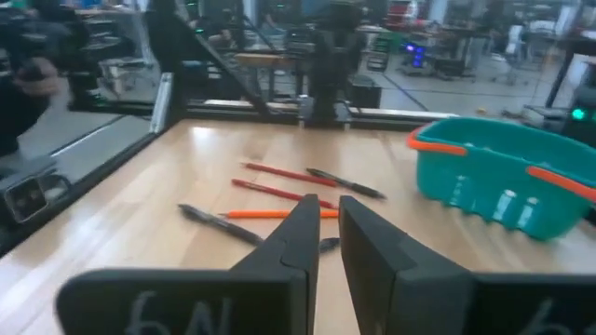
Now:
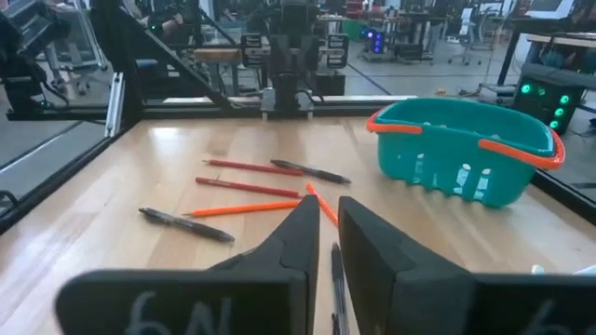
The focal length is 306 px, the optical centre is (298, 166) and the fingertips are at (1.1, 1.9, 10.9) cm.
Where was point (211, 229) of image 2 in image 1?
[245, 231]
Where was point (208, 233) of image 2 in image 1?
[242, 234]
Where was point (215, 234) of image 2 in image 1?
[249, 237]
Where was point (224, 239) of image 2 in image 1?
[257, 242]
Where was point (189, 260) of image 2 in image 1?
[223, 259]
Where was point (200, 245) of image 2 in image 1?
[234, 246]
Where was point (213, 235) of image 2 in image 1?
[247, 238]
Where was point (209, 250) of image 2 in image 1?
[241, 252]
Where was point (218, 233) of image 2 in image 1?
[251, 235]
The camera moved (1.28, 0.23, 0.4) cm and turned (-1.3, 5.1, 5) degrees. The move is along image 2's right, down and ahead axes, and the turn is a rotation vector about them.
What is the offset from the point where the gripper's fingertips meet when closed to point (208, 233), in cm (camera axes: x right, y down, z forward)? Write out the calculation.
Match in image 1: (242, 234)
Lens distortion: small
Without the rotation = (242, 234) rotated by (1.3, -5.1, -5) degrees = (220, 234)
Shift in x = 220 - 208 = 12 px
Pixels from centre = 220 - 298 = -78 px
Depth = (focal length · move right - pixels from centre · move ahead) / shift = (306 · 1.28 - (-78) · 0.4) / 12 = (391.68 - (-31.2)) / 12 = 422.88 / 12 = 35.2 cm
Right of the camera = (x - centre x) · depth / focal length = (208 - 298) · 35.2 / 306 = -10.4 cm
Down from the camera = (y - centre y) · depth / focal length = (233 - 166) · 35.2 / 306 = 7.7 cm
From the fingertips = (right, down, depth) - fingertips = (-10.4, 7.7, 35.2) - (1.1, 1.9, 10.9) = (-11.5, 5.8, 24.3) cm
Is that point where the fingertips would close? no
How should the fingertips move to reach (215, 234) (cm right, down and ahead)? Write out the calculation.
Match in image 1: (249, 237)
Lens distortion: small
Without the rotation = (249, 237) rotated by (1.3, -5.1, -5) degrees = (227, 236)
Shift in x = 227 - 215 = 12 px
Pixels from centre = 227 - 298 = -71 px
Depth = (focal length · move right - pixels from centre · move ahead) / shift = (306 · 1.28 - (-71) · 0.4) / 12 = (391.68 - (-28.4)) / 12 = 420.08 / 12 = 35.0 cm
Right of the camera = (x - centre x) · depth / focal length = (215 - 298) · 35.0 / 306 = -9.5 cm
Down from the camera = (y - centre y) · depth / focal length = (234 - 166) · 35.0 / 306 = 7.8 cm
From the fingertips = (right, down, depth) - fingertips = (-9.5, 7.8, 35.0) - (1.1, 1.9, 10.9) = (-10.6, 5.9, 24.1) cm
Is that point where the fingertips would close? no
